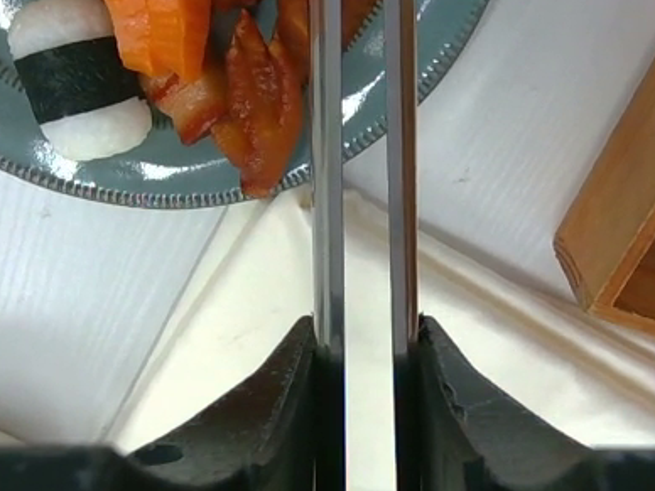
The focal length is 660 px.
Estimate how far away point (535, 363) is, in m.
0.264
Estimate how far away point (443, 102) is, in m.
0.232
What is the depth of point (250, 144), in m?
0.199
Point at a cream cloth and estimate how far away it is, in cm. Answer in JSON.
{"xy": [603, 383], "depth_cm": 27.1}
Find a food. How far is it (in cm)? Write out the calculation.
Location: (90, 108)
Endpoints: (29, 96), (118, 61)
Span in the image = √((118 - 29)² + (96 - 61)²) = 96 px
True span ≈ 2.8 cm
Depth = focal length · true span / span in the image = 660 · 2.8 / 96 = 19.2 cm
